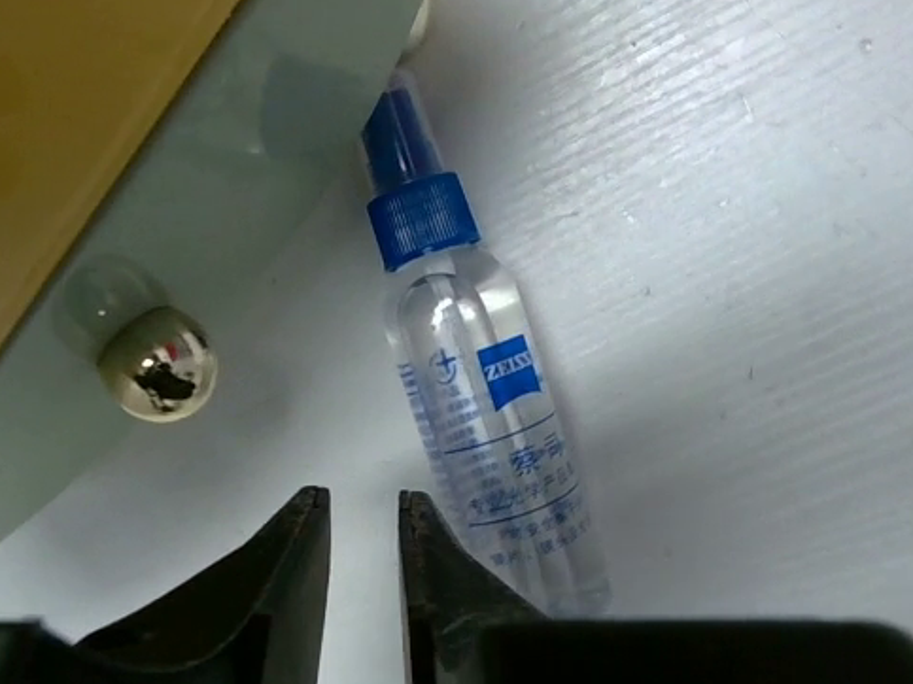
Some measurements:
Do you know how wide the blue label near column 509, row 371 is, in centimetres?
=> 1.1
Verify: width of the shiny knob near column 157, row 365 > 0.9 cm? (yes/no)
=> yes
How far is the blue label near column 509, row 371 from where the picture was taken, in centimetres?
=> 16.3
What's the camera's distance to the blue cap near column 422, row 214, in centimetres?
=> 16.4
